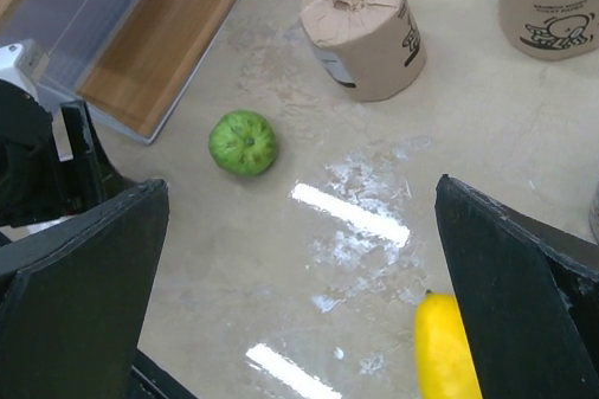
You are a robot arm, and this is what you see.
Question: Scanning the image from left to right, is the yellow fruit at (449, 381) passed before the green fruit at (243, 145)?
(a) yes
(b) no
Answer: b

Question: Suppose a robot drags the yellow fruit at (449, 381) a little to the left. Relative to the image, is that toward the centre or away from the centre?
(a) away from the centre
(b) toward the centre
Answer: b

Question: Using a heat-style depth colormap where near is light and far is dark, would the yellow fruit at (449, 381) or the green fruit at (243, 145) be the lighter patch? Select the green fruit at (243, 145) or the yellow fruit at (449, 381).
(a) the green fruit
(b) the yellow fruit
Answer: b

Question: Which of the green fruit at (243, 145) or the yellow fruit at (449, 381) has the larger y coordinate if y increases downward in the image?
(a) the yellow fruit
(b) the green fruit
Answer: a

